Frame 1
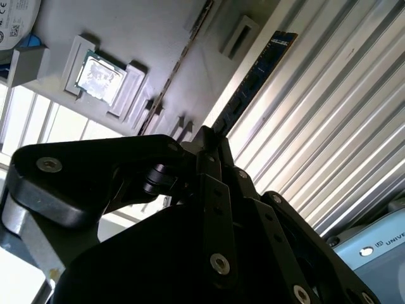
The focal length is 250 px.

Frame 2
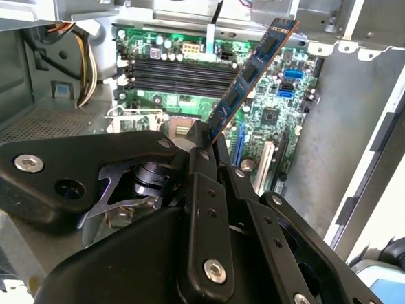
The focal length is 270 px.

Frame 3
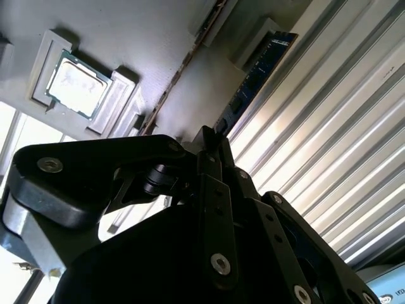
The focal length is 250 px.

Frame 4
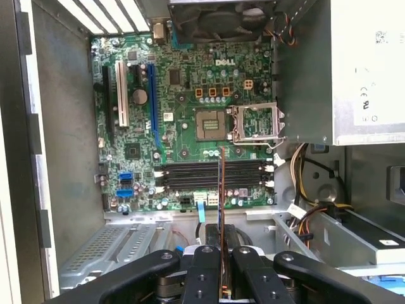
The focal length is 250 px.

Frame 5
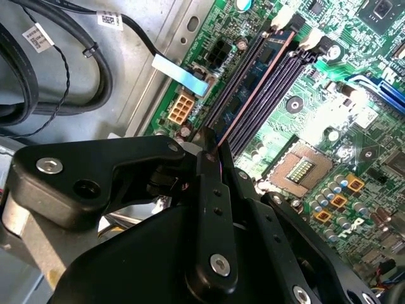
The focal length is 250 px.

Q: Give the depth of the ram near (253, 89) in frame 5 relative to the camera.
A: 15.4 cm
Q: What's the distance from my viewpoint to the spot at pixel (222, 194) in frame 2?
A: 9.8 cm
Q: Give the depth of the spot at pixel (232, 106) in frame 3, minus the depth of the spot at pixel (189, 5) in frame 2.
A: -15.9 cm
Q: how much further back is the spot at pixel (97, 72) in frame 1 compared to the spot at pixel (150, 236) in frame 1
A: 15.1 cm
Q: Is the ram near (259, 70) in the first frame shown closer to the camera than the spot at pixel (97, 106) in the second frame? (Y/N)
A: Y
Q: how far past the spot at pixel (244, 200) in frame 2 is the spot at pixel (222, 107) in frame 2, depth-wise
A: 5.0 cm
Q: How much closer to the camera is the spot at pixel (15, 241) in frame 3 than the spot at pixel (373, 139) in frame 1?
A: 20.9 cm
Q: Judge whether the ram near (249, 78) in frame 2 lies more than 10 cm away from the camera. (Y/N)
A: Y
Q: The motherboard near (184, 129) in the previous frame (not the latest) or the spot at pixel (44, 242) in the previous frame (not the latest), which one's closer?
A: the spot at pixel (44, 242) in the previous frame (not the latest)
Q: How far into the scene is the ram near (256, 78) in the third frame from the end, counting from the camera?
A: 13.2 cm
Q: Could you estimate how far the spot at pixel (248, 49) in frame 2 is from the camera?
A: 31.3 cm
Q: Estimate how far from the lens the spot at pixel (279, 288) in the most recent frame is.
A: 6.2 cm
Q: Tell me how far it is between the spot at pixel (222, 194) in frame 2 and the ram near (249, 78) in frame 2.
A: 6.6 cm
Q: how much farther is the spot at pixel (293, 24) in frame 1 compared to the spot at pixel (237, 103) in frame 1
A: 8.7 cm
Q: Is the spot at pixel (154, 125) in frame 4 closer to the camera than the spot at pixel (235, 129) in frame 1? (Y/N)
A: N
